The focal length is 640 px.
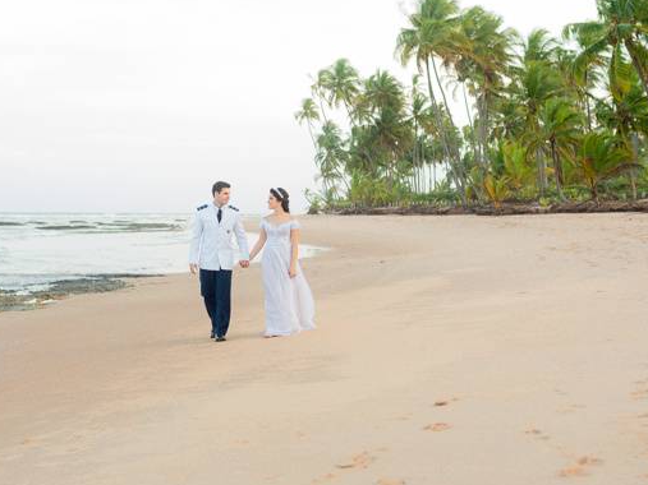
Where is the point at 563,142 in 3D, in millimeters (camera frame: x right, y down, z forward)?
(12852, -5393, 33408)

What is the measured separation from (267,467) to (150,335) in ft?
17.3

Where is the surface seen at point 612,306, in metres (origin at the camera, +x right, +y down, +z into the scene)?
(2.70, 0.60, 5.77)

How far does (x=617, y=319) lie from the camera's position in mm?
5155

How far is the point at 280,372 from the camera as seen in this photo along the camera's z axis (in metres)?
4.93

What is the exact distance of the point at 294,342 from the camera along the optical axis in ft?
20.3

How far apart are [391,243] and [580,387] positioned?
63.6 ft

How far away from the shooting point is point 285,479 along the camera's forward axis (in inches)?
106

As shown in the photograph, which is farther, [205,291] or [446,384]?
[205,291]

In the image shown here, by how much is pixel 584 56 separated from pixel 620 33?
231cm

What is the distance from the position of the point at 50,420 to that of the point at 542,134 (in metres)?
32.1

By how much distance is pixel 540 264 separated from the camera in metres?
10.4

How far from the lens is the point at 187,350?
21.4 ft

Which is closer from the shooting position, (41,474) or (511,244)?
(41,474)

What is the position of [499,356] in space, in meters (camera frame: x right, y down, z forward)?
(1.23, 0.80, 4.39)

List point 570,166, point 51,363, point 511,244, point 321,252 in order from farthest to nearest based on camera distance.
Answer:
point 570,166, point 321,252, point 511,244, point 51,363

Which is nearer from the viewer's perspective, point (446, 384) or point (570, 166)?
point (446, 384)

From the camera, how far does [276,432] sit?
11.0 feet

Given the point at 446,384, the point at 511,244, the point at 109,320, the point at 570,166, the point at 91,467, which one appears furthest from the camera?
the point at 570,166

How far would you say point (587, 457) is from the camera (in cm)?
247

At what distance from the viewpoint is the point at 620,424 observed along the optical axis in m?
2.79

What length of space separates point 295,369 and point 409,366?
0.95 metres

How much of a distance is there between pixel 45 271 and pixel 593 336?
1661 centimetres
